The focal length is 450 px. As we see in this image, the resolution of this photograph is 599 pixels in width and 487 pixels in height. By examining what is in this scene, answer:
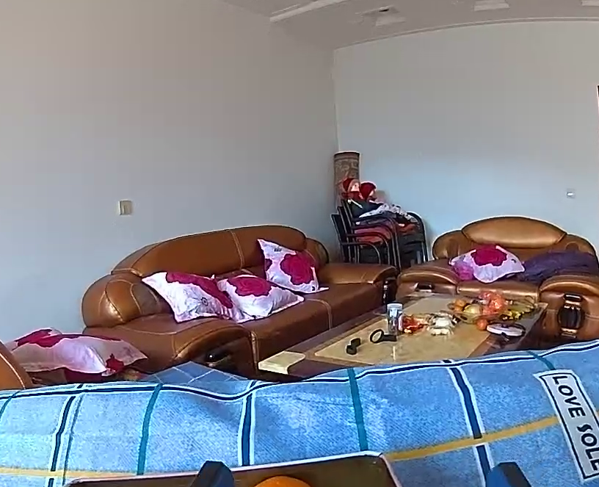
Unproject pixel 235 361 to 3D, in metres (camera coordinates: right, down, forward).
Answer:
(-0.304, 0.535, 2.034)

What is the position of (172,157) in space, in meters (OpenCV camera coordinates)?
(-0.880, -0.625, 3.042)

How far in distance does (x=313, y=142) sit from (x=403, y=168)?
914mm

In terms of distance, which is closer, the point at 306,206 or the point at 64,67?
the point at 64,67

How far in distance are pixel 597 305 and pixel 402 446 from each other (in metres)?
2.959

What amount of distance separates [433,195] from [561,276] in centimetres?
166.5

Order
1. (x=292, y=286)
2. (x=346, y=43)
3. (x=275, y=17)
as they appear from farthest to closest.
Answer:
1. (x=346, y=43)
2. (x=275, y=17)
3. (x=292, y=286)

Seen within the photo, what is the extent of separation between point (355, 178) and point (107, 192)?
8.731ft

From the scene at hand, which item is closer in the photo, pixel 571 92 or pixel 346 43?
pixel 571 92

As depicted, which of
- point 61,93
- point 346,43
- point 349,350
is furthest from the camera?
point 346,43

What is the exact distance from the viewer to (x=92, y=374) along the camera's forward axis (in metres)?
1.270

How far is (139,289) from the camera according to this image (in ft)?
7.727

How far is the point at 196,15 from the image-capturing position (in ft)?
10.436

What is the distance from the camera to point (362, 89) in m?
4.572

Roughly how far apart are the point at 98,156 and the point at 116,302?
3.088ft

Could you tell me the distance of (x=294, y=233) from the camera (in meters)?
3.677

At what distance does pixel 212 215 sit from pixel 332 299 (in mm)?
1116

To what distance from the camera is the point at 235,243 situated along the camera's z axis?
312.9 cm

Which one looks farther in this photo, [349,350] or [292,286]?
[292,286]

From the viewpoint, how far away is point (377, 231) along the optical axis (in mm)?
3880

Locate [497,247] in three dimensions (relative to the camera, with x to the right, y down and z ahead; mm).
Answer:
(1535, -18, 3311)

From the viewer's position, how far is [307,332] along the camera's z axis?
251.7cm

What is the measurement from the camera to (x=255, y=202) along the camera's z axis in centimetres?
366.7
